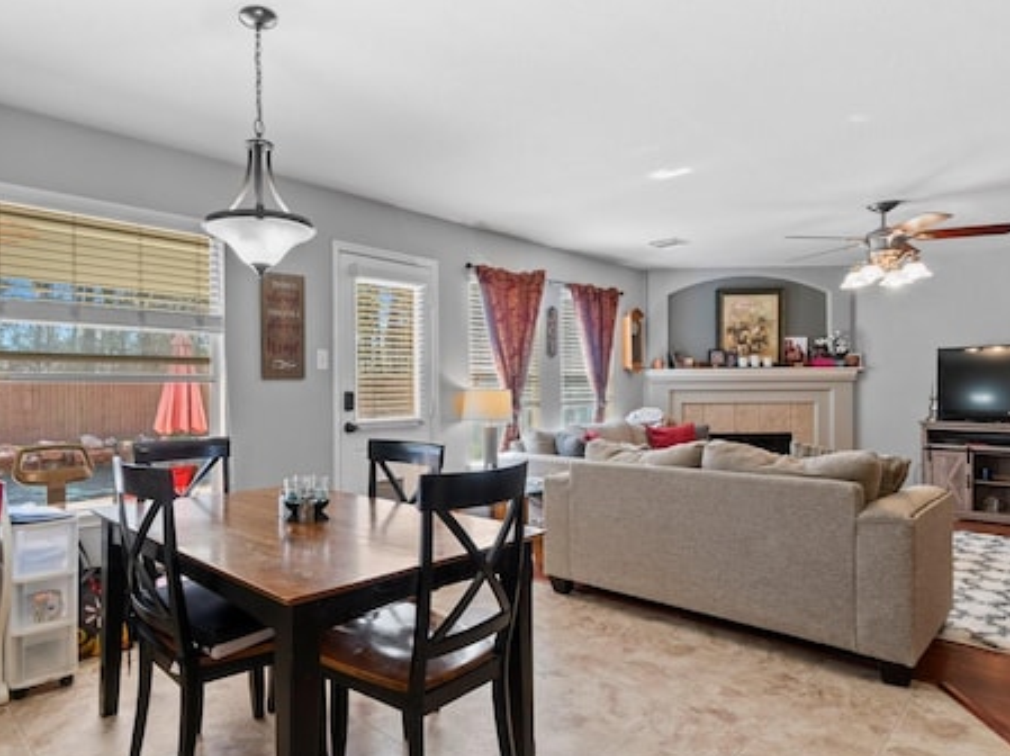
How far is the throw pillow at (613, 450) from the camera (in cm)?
383.5
